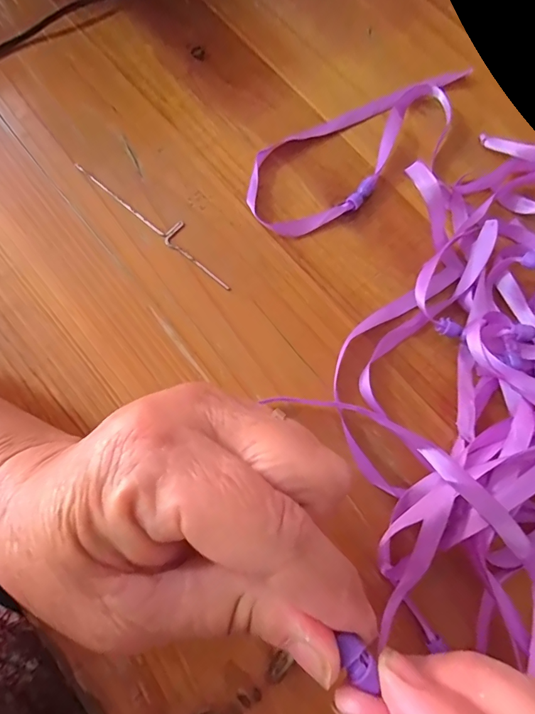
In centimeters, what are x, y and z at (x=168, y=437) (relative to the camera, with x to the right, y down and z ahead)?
(-2.4, 2.0, 10.4)

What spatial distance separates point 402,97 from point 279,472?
273 mm

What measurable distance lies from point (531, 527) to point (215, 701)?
0.173 m

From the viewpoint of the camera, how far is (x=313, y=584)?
0.327ft

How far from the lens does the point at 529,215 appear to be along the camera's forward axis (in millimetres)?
256

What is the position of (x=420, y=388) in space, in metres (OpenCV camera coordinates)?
(0.084, 0.017, 0.236)

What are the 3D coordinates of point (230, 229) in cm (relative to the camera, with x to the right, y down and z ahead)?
(-2.2, -7.7, 25.7)

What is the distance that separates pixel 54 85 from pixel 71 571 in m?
0.304

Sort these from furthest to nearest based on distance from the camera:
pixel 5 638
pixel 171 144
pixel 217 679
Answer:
pixel 5 638 → pixel 171 144 → pixel 217 679

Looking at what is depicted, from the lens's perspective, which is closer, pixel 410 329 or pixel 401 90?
pixel 410 329

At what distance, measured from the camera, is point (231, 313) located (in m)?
0.244

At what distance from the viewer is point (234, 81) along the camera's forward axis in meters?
0.281

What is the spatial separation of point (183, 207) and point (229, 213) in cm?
2.8

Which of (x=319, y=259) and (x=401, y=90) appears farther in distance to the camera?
(x=401, y=90)

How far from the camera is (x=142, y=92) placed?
0.901 ft

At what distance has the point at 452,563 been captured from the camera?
0.642 ft

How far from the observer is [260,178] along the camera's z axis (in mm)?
263

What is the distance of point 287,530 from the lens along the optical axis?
0.099 m

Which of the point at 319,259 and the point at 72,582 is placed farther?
the point at 319,259

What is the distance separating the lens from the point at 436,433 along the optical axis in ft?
0.751

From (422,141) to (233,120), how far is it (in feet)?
0.404

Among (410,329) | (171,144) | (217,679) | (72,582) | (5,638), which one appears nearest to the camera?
(72,582)

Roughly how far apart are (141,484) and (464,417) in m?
0.178
